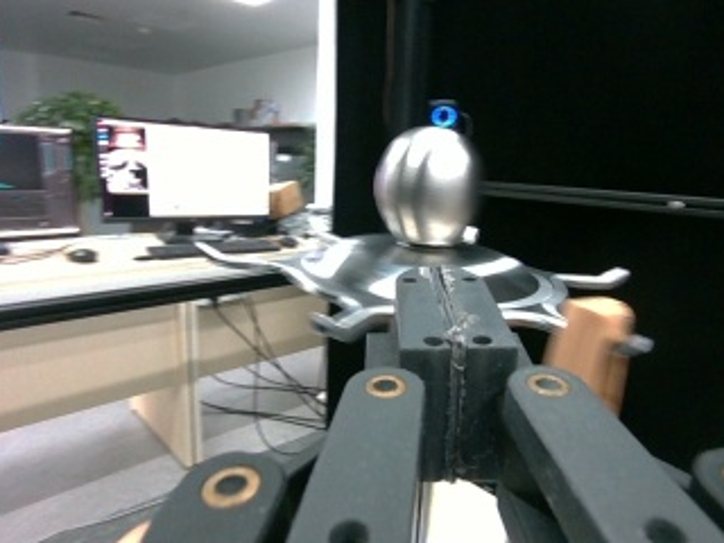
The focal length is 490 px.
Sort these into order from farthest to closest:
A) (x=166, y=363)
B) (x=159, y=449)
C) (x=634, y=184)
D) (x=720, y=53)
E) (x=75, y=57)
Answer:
(x=75, y=57), (x=159, y=449), (x=166, y=363), (x=634, y=184), (x=720, y=53)

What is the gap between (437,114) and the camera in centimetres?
131.8

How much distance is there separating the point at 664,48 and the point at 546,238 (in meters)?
0.483

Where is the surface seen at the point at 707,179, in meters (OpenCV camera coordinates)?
(0.716, -0.191, 0.965)

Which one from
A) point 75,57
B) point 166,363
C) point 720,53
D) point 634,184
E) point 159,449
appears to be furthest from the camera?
point 75,57

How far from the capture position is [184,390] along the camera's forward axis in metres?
1.703

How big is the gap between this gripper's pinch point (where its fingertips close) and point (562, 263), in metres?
1.188

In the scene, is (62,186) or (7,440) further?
(7,440)

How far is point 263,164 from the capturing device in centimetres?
196.5

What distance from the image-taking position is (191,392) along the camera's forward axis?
1.710 metres

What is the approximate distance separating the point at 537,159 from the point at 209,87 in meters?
5.232

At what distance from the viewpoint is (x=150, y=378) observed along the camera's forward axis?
1599mm

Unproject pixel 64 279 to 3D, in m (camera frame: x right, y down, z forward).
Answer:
(-0.757, 0.020, 1.303)

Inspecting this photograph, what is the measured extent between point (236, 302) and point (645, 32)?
55.17 inches

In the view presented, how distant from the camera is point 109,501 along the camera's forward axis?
161.4 cm

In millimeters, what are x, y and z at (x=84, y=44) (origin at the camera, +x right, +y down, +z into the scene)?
(-2531, -2088, 4658)

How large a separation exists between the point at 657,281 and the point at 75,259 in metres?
1.565

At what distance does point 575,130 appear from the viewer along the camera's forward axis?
45.14 inches

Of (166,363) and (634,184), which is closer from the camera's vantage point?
(634,184)

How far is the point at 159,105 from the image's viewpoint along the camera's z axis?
5.458 m

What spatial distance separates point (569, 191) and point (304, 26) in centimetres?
417.0

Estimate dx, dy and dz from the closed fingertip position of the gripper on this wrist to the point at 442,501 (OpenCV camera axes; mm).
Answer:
(87, 290, 516)

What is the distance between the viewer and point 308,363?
2.199 meters

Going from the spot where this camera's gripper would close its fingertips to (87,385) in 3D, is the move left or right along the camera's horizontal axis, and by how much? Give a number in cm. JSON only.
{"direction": "left", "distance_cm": 81.6}

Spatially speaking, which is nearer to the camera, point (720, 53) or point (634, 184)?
point (720, 53)

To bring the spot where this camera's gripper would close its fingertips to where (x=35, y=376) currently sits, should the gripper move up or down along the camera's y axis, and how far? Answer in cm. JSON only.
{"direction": "down", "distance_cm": 27.9}

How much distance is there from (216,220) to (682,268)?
1.556 m
